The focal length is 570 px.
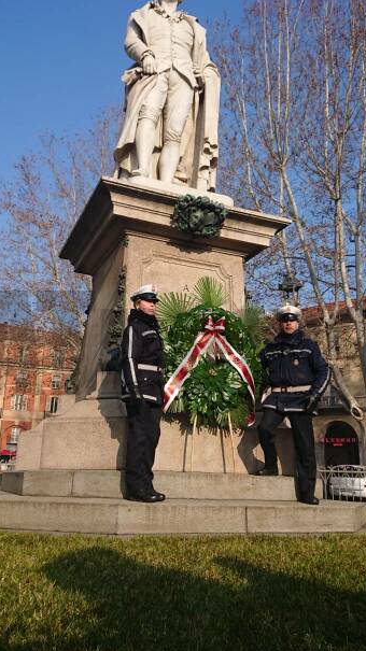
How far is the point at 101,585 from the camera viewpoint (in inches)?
125

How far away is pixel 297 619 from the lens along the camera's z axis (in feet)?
8.72

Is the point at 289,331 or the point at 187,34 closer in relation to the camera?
the point at 289,331

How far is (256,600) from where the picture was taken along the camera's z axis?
2.94m

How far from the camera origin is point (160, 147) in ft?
28.7

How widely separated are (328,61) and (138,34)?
12044mm

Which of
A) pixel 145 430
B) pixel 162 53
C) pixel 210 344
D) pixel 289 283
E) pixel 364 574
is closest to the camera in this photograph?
pixel 364 574

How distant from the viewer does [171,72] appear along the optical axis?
8.74 m

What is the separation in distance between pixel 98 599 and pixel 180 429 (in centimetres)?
360

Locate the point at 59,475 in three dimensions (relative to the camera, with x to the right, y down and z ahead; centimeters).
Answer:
(-129, 157, 588)

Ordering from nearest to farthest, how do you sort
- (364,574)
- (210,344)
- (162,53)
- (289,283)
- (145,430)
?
1. (364,574)
2. (145,430)
3. (210,344)
4. (162,53)
5. (289,283)

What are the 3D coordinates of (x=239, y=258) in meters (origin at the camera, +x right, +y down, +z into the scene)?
(0.80, -0.94, 8.05)

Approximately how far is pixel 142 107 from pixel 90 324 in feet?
10.8

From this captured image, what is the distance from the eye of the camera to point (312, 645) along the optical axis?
2.35 m

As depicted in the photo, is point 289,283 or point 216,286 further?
point 289,283

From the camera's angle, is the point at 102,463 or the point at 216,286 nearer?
the point at 102,463

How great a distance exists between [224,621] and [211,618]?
0.06 metres

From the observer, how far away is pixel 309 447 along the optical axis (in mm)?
6035

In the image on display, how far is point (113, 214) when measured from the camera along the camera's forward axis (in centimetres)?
716

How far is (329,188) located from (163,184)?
12415 mm

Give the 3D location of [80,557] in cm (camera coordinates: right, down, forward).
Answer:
(-71, 161, 387)

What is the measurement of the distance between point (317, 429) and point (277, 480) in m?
41.4

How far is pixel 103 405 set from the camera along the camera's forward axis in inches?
253
